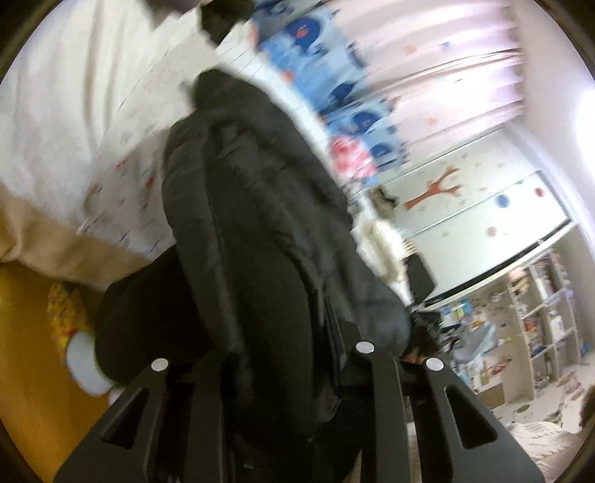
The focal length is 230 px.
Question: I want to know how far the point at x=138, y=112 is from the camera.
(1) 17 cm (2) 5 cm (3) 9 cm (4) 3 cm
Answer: 1

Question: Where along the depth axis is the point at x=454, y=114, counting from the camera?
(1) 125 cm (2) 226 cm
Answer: 1

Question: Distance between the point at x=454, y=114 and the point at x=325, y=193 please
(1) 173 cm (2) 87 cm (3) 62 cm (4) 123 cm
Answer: 1

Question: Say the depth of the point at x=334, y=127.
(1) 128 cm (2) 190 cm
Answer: 1

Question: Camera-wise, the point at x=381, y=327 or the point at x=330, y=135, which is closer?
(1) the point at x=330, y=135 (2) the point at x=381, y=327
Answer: 2

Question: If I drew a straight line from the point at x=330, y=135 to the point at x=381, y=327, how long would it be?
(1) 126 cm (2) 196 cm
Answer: 1

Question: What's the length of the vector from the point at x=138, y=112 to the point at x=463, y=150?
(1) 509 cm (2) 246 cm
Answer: 2

